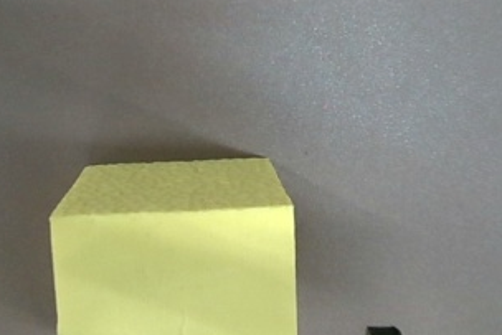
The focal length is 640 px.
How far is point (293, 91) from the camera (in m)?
0.21
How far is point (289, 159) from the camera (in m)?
0.21
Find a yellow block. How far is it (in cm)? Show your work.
Location: (174, 253)
Edges: (57, 311), (295, 297)
Span in the image = sqrt((295 - 57)^2 + (311 - 297)^2) = 238 px
True span ≈ 5.8 cm
Depth = focal length * true span / span in the image = 640 * 5.8 / 238 = 15.6 cm
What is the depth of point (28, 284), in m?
0.21
